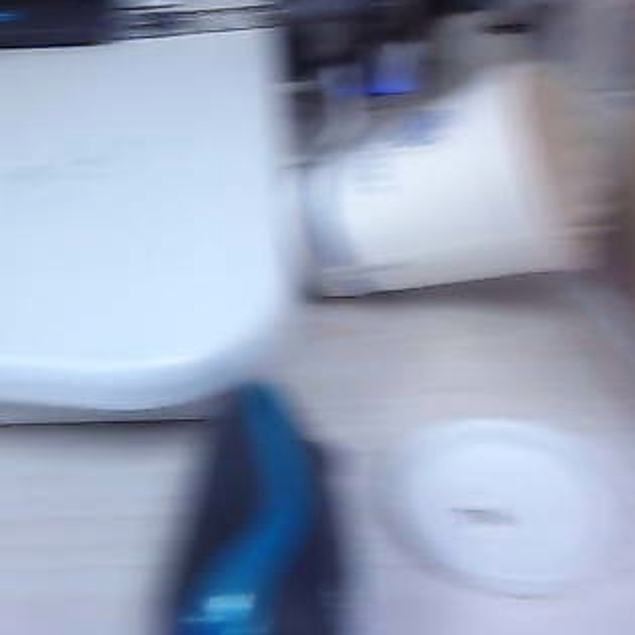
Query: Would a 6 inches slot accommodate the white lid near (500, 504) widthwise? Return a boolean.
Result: True
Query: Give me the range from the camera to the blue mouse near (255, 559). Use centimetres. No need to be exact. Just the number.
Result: 21
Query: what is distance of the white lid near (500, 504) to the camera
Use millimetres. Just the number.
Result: 283
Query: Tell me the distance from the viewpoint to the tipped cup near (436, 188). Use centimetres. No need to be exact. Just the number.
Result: 31
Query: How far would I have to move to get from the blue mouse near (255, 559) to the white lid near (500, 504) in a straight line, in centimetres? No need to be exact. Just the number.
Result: 11
